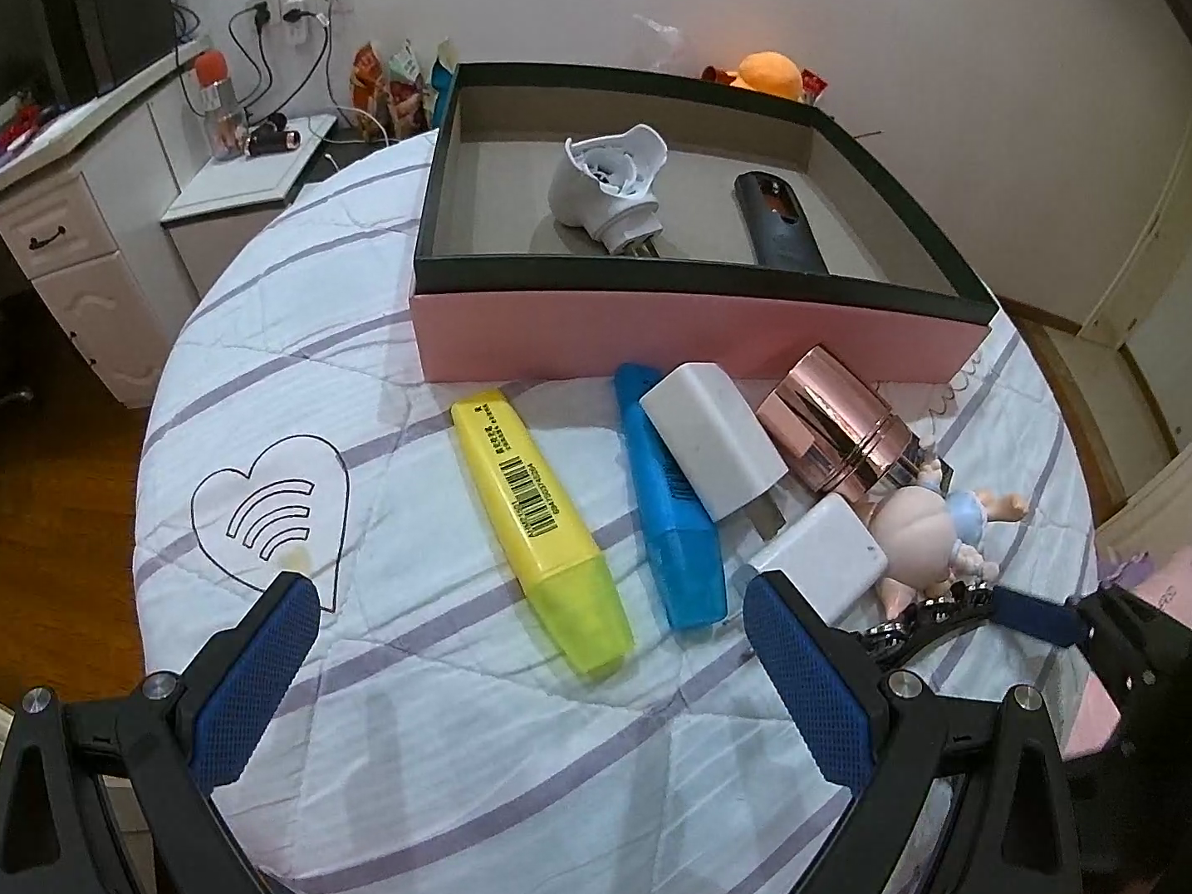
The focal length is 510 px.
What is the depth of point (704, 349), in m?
0.19
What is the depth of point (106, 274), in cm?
68.8
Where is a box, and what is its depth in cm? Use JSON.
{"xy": [518, 295], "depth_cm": 16.8}
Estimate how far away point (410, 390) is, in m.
0.20
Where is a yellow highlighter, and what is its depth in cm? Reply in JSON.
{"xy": [555, 557], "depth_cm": 14.8}
